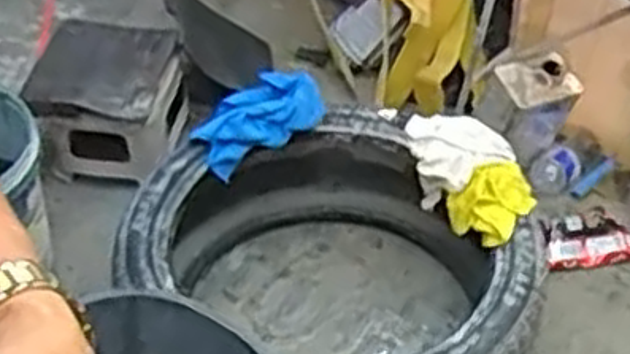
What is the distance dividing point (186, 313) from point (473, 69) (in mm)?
1582

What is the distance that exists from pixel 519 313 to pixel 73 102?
87.0 cm

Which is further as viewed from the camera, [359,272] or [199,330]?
[359,272]

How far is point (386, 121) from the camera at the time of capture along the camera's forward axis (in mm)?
1761

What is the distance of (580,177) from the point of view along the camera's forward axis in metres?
1.970

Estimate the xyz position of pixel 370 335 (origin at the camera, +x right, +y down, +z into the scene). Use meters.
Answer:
(0.094, 0.269, 1.734)

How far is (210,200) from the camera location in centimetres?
194.0

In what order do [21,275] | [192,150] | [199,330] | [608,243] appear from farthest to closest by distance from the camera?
[608,243], [192,150], [199,330], [21,275]

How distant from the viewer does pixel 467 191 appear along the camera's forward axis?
1.642 metres

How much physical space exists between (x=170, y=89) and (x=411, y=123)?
0.487 metres

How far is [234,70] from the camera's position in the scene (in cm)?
205.1

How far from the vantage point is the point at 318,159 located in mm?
1916

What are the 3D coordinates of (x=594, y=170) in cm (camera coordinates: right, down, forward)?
(54.1, -1.3, 198.1)

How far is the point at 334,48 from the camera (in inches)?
86.82

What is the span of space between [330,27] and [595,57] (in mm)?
608

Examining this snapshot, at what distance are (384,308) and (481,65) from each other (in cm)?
54.4

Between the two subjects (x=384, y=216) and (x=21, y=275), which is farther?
(x=384, y=216)

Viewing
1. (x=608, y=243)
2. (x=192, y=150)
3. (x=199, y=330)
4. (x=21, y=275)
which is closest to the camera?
(x=21, y=275)

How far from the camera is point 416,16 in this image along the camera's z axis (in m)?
1.971

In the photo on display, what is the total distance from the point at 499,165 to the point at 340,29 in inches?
27.38

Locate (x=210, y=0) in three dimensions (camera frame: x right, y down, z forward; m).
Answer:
(-0.226, -0.381, 2.280)

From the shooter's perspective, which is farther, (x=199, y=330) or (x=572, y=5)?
(x=572, y=5)

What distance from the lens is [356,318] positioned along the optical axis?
1.753 metres
